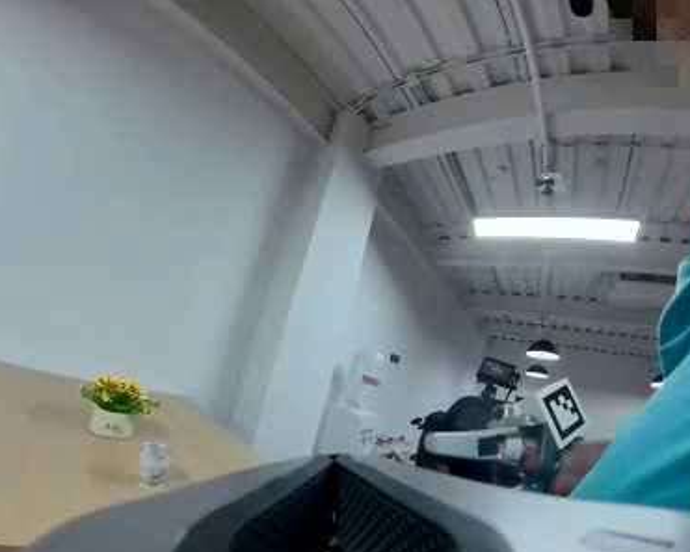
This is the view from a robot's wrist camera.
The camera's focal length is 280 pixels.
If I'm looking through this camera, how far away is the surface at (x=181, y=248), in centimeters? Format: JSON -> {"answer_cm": 122.2}
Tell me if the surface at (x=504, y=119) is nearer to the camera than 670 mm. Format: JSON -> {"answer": false}
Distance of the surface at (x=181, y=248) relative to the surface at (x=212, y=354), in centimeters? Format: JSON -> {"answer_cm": 55.7}
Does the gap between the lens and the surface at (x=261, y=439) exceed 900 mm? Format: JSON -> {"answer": true}
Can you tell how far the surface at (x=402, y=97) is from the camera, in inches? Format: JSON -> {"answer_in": 70.6}
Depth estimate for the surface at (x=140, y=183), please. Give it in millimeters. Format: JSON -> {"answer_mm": 1078}
